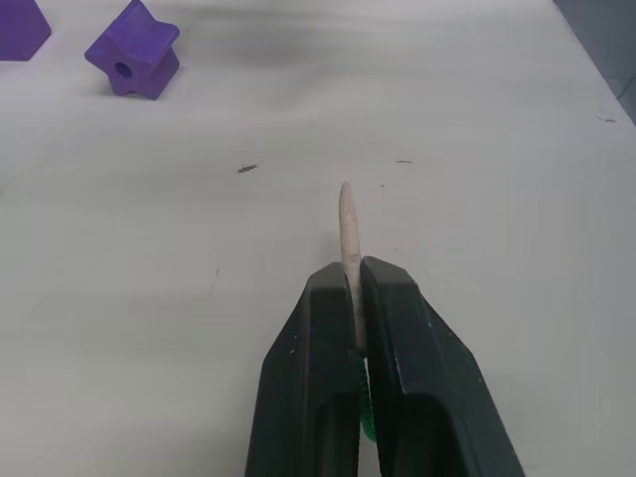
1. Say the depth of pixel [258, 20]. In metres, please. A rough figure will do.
It's roughly 0.22 metres from the lens.
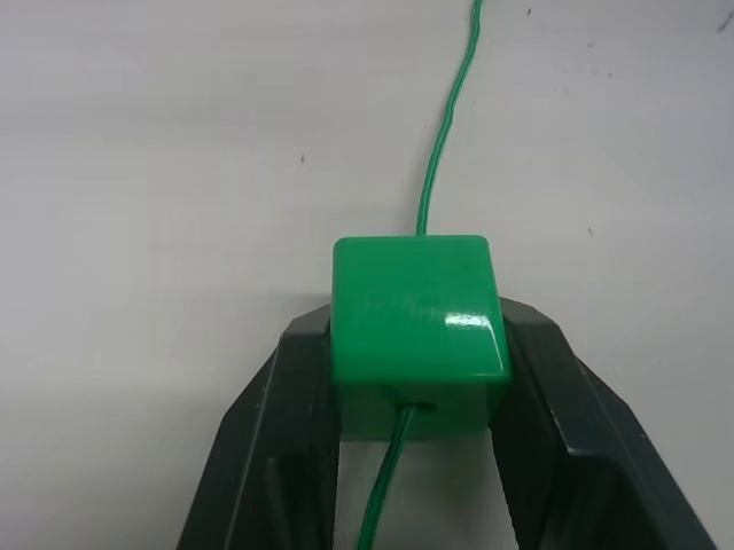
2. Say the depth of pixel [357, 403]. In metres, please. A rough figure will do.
It's roughly 0.08 metres from the lens.
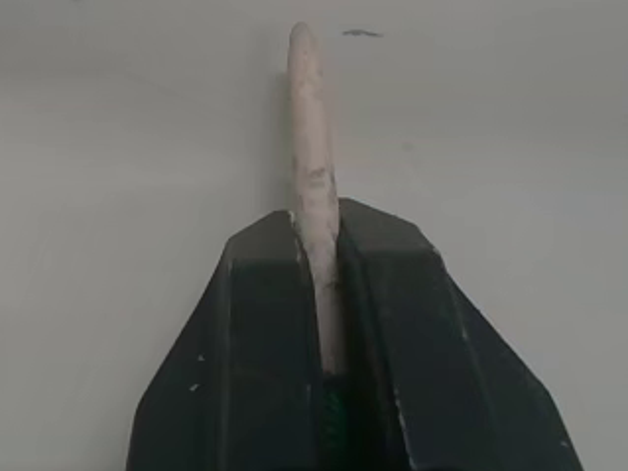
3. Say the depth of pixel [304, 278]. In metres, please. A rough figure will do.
It's roughly 0.08 metres from the lens.
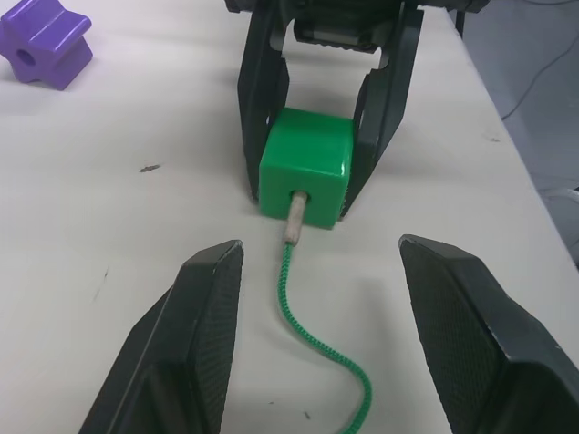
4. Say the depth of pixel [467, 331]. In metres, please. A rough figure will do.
It's roughly 0.06 metres from the lens.
